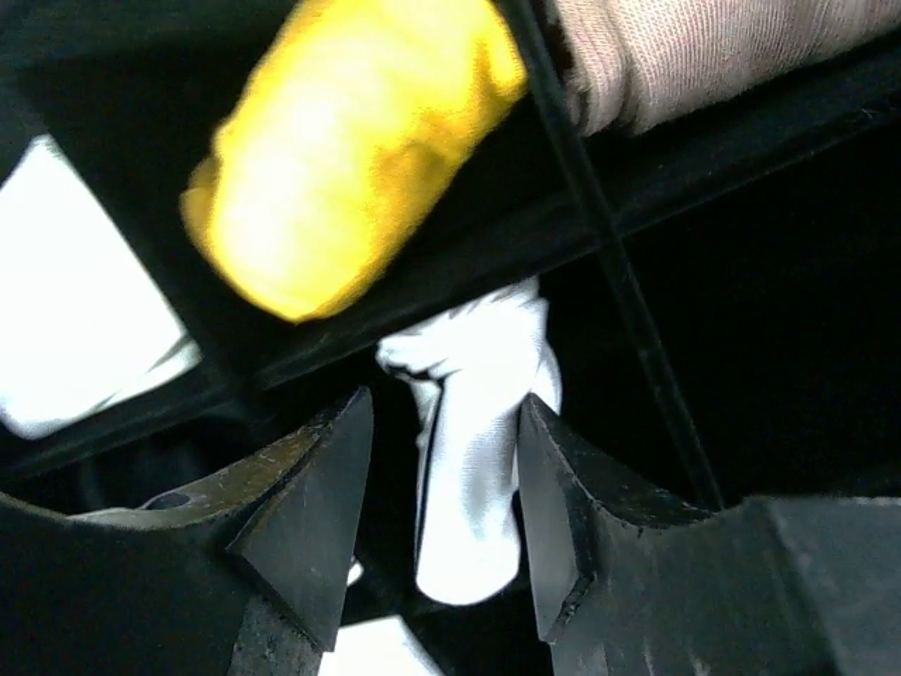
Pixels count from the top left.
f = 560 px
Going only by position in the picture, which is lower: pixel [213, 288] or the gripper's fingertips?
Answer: the gripper's fingertips
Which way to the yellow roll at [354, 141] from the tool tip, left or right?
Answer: left
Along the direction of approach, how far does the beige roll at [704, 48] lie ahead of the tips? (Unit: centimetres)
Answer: 2.2 centimetres
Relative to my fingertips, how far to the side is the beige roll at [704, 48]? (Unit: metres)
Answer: 0.049 metres to the right
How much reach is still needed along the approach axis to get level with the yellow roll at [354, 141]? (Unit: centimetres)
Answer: 1.9 centimetres
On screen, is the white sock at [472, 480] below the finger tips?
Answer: yes
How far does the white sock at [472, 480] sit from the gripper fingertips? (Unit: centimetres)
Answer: 2.2 centimetres
